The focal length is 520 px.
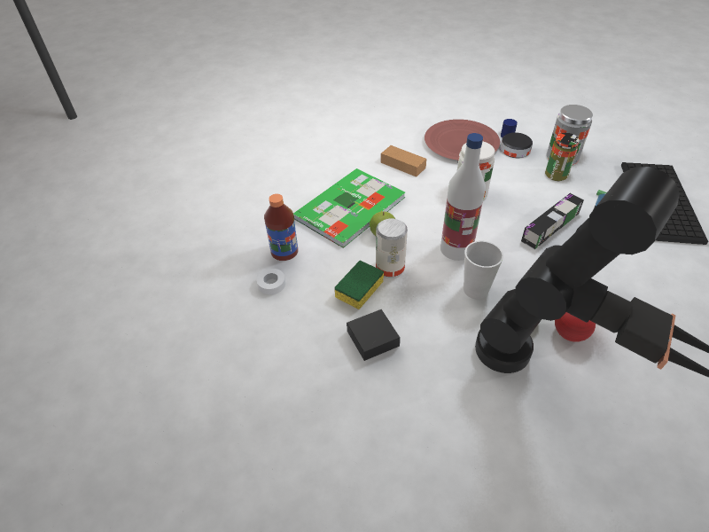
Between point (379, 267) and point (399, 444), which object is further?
point (379, 267)

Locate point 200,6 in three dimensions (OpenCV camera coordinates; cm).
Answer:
(-68.7, -115.9, 232.2)

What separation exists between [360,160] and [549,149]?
20.70 inches

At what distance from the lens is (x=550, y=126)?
1.58m

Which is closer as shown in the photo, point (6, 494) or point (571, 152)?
point (6, 494)

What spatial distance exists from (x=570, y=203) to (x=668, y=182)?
0.61 m

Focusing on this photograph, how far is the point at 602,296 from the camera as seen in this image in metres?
0.75

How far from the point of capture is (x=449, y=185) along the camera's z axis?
1.08m

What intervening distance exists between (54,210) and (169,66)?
827mm

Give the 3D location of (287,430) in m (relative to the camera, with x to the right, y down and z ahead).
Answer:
(-0.118, 0.289, 0.915)

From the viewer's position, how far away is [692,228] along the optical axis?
4.028ft

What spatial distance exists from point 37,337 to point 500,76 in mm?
1591

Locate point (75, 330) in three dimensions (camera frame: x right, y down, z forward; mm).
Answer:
(-579, 133, 1078)

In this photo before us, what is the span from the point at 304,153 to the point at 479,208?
0.61m

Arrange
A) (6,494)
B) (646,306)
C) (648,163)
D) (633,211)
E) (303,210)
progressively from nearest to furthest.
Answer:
(633,211) < (646,306) < (6,494) < (303,210) < (648,163)

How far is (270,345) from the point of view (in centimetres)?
104.1

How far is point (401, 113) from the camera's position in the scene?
1.65 metres

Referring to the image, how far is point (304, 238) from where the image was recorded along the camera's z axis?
125.7 centimetres

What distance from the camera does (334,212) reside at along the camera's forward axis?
129.5cm

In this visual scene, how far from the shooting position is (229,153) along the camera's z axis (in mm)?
1513

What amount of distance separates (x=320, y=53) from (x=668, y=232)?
135.1cm

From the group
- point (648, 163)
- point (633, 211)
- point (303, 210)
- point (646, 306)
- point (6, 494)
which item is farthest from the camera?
point (648, 163)
